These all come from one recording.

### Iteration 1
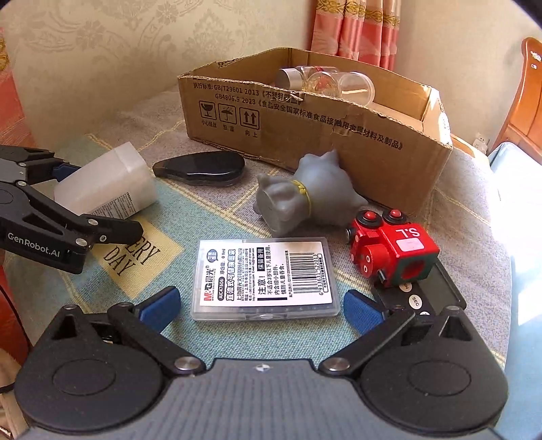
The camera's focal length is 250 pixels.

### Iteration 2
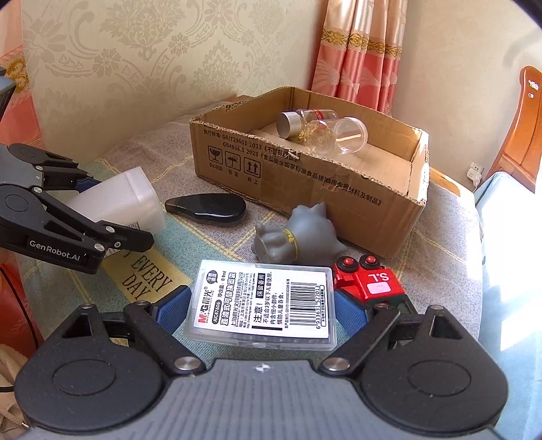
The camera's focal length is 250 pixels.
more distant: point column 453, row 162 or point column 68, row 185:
point column 453, row 162

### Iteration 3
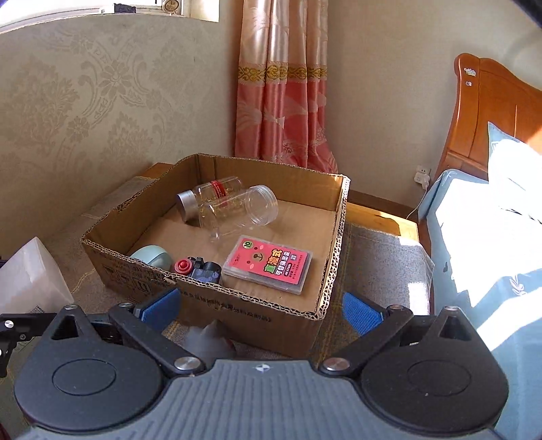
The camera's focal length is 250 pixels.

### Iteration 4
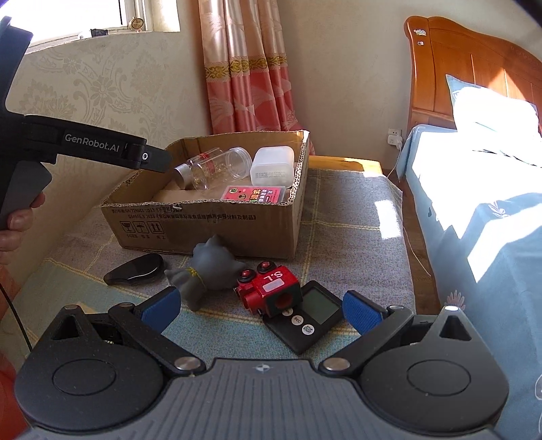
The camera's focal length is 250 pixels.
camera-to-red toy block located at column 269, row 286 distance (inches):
8.6
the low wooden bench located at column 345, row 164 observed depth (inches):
18.3
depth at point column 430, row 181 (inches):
33.3
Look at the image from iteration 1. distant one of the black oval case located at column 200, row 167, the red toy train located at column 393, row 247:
black oval case
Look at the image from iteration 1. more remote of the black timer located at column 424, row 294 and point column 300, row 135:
point column 300, row 135
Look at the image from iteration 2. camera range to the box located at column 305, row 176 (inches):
8.8
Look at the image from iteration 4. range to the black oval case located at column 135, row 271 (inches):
11.1
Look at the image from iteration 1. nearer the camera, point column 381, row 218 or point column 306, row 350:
point column 306, row 350
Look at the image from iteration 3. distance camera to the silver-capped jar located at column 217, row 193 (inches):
13.0
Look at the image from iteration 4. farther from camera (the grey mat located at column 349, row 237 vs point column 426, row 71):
point column 426, row 71
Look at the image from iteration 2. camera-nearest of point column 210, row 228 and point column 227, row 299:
point column 227, row 299
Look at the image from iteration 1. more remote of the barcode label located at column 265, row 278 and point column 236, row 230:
point column 236, row 230
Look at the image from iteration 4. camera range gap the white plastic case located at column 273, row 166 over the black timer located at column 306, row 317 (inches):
5.4
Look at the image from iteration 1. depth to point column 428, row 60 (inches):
33.0
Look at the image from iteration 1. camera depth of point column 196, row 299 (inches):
5.6
